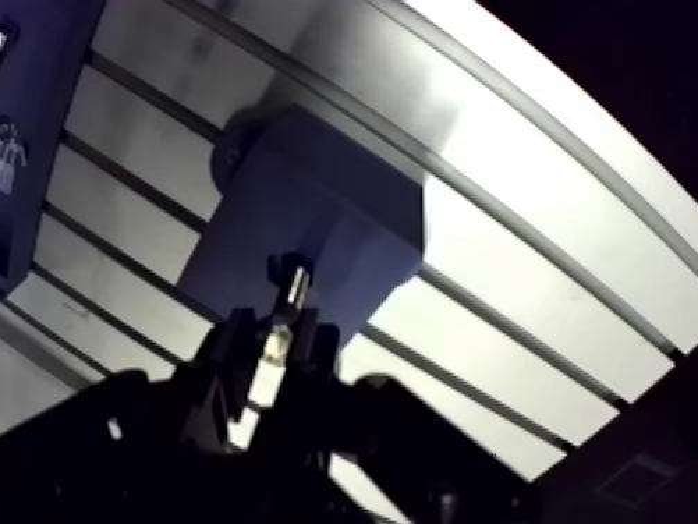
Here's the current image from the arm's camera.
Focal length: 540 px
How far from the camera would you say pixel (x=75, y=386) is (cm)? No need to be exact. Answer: 35
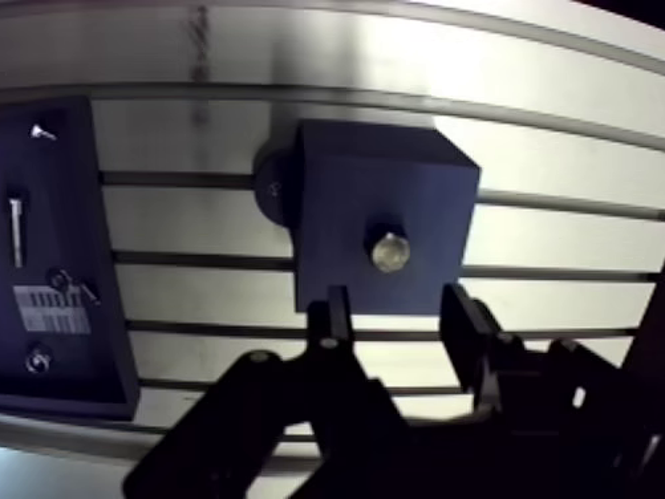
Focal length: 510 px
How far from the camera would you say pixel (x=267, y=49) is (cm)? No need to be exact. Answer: 24
